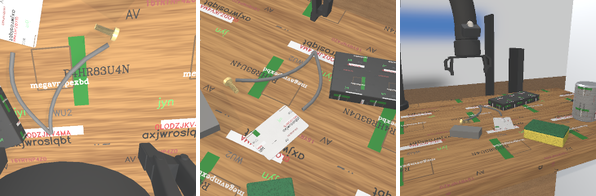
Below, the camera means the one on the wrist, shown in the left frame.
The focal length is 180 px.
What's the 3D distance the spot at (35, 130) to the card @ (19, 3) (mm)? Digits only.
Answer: 169
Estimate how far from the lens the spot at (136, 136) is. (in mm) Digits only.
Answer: 276
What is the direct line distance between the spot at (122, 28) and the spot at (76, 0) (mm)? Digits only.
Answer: 65
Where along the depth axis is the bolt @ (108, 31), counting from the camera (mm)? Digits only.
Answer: 221
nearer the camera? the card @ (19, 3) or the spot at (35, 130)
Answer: card @ (19, 3)
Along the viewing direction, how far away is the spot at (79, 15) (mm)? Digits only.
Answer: 223
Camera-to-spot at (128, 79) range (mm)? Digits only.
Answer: 250
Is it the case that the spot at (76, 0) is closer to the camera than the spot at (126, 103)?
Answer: Yes
